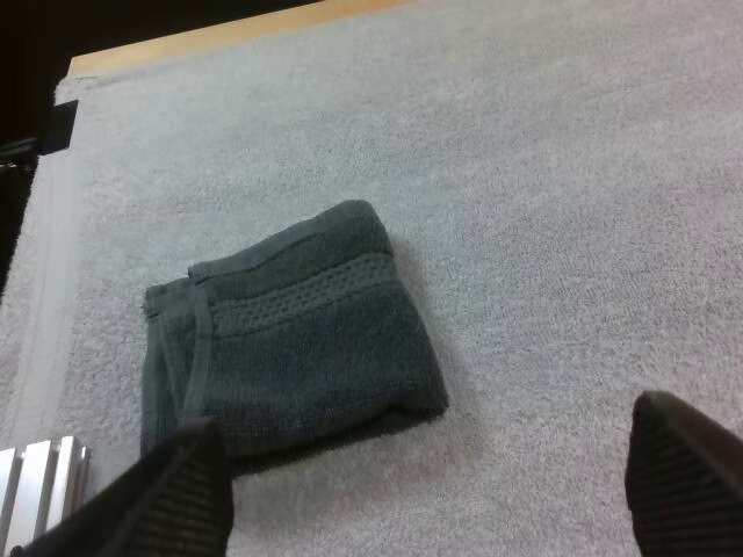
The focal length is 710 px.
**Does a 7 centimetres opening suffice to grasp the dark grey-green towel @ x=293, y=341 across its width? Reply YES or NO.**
NO.

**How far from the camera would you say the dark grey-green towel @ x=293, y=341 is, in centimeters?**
34.0

